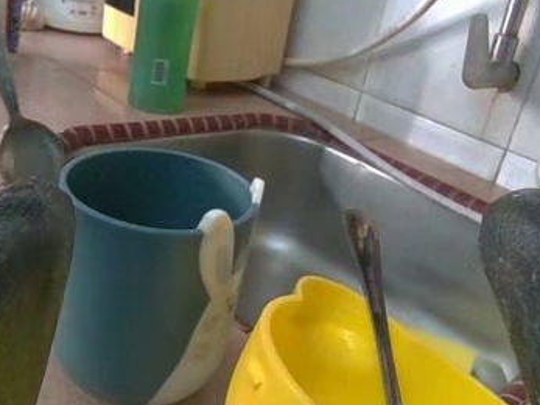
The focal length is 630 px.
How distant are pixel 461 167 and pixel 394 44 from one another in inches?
6.48

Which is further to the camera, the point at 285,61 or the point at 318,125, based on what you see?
the point at 285,61

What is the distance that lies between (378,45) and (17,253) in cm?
71.7

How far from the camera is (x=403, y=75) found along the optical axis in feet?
2.408

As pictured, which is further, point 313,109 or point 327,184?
point 313,109

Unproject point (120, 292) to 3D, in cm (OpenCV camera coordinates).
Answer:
(-5.7, 3.4, 23.6)

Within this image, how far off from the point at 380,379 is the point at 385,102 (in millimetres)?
555

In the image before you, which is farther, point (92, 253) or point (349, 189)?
point (349, 189)

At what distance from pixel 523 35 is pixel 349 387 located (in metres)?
0.509

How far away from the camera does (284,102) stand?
2.564 feet

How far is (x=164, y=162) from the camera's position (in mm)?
299

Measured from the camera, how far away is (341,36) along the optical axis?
30.92 inches

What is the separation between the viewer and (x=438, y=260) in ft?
2.084

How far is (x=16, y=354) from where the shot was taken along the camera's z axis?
0.074 metres

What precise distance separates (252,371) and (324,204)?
0.544 meters

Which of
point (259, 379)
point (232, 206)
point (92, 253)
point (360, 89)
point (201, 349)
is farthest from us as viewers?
point (360, 89)

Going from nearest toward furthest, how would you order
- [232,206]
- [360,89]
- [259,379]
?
[259,379]
[232,206]
[360,89]

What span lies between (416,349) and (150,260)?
0.110 meters

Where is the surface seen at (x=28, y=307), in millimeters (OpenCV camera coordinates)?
(-30, 13, 77)

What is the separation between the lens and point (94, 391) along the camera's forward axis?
0.874 feet

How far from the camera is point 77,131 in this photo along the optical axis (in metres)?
0.570

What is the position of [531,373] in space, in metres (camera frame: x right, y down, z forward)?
(0.035, 0.023, 0.087)

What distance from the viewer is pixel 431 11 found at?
697 millimetres
